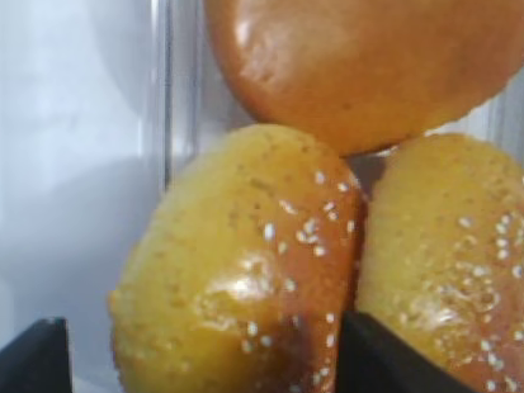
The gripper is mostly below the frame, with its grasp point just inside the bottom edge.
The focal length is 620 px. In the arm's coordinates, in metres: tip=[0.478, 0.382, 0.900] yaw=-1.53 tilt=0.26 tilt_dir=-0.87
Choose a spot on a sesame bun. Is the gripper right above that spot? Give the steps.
Sesame bun: at (235, 322)
Where the gripper would land: (203, 386)
Gap right in the picture: about 0.006 m
Gap up in the picture: about 0.013 m
Picture right, in the arm's axes = (cos(yaw), sin(yaw)) = (cos(-1.53), sin(-1.53)) = (0.041, -0.999)
Picture up, in the arm's axes = (-sin(yaw), cos(yaw)) = (0.999, 0.041)
Move = gap right * picture right + gap up * picture up = 0.006 * (0.041, -0.999) + 0.013 * (0.999, 0.041) = (0.013, -0.005) m
New position = tip + move = (0.478, 0.382) + (0.013, -0.005) = (0.491, 0.377) m
Distance to move = sqrt(0.013^2 + (-0.005)^2) = 0.014 m
Lined up (within 0.02 m)? 0.014 < 0.02, so yes
